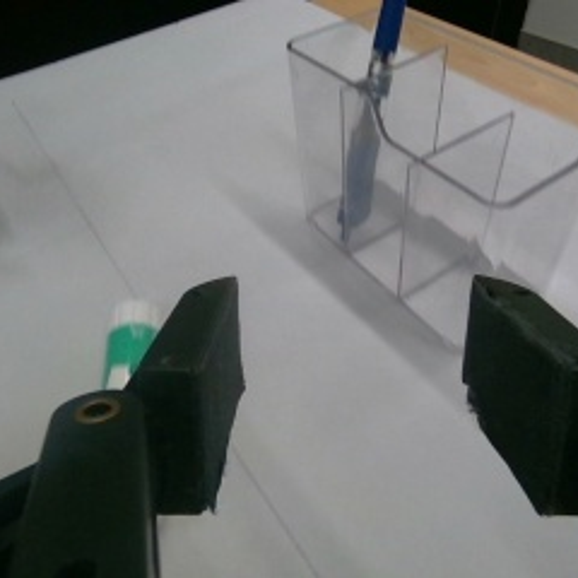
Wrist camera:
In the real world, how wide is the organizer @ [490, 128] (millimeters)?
about 131 millimeters
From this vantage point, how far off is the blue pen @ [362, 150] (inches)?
about 9 inches
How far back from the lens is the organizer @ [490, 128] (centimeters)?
about 21 centimeters
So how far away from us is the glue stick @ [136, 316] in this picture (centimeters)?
about 23 centimeters
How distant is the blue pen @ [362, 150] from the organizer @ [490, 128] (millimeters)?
about 53 millimeters
